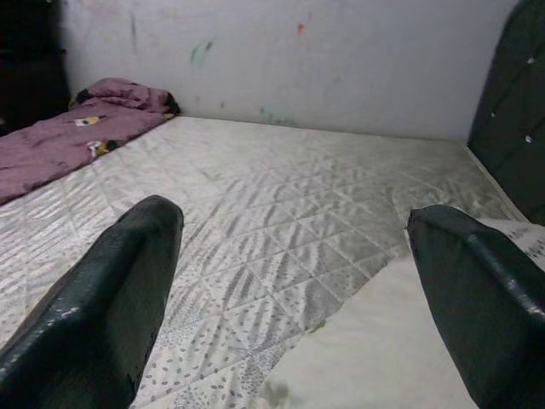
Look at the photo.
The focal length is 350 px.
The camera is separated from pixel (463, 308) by 7.7 centimetres.
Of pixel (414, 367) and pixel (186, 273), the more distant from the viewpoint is pixel (186, 273).
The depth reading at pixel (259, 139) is 130.3 centimetres.
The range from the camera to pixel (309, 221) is 82.4 centimetres.
